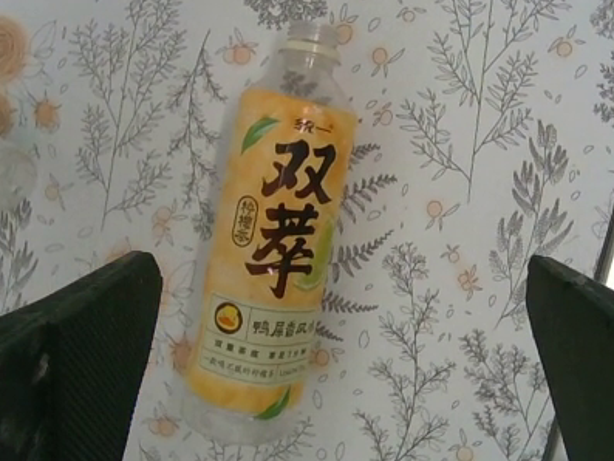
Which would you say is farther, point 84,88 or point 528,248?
point 84,88

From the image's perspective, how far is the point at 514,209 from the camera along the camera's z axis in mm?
318

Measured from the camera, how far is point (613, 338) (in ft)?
0.323

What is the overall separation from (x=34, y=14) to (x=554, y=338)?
1.219 feet

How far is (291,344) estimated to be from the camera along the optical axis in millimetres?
305

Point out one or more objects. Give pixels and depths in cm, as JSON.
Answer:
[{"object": "amber bottle", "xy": [271, 252], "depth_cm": 29.0}]

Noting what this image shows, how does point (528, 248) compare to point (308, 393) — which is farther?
point (308, 393)

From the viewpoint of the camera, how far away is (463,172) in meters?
0.322

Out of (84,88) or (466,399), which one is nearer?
(466,399)

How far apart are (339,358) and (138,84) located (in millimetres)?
201

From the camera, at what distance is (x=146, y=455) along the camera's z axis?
38.7cm

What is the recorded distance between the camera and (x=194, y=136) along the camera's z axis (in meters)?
0.359

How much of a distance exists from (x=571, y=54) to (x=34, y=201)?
330mm

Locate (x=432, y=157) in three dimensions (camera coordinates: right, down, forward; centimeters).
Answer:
(6.8, -4.0, 32.6)

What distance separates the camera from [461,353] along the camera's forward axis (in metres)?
0.332

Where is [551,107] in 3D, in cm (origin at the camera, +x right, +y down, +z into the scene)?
(12.8, -6.4, 30.8)

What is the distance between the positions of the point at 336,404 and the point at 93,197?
0.193 meters

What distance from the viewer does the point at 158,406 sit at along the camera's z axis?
15.03 inches
